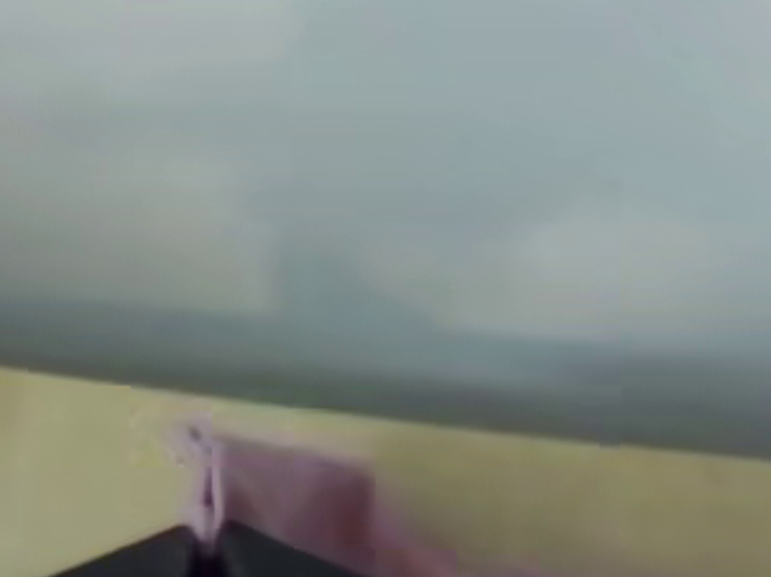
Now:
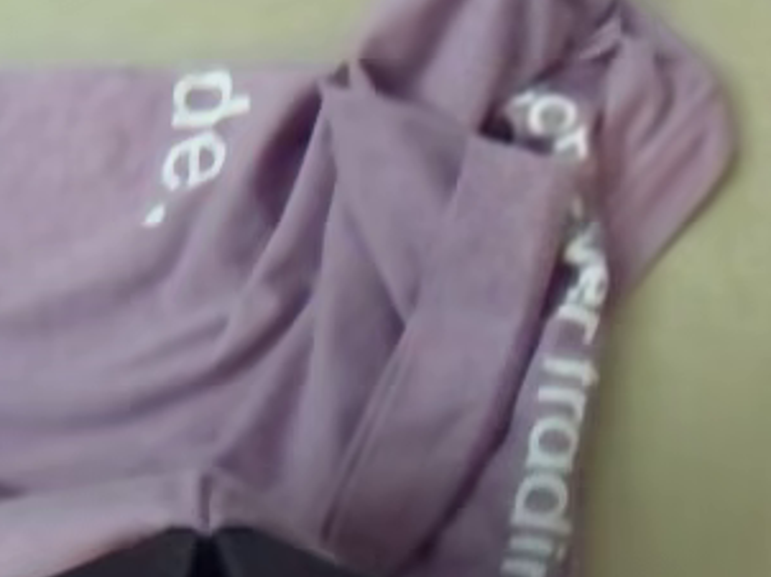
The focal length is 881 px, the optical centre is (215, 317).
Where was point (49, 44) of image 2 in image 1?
out of view
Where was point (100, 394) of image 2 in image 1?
out of view
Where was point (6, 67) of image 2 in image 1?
out of view
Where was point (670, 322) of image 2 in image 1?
out of view
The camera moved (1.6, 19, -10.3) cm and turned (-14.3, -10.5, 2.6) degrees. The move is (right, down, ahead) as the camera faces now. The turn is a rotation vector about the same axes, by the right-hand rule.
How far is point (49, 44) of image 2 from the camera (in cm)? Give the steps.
Match in image 1: out of view, so can't triangulate
Depth by eye ≈ 32.6 cm
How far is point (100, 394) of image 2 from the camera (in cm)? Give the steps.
Match in image 1: out of view, so can't triangulate
Depth by eye ≈ 26.4 cm
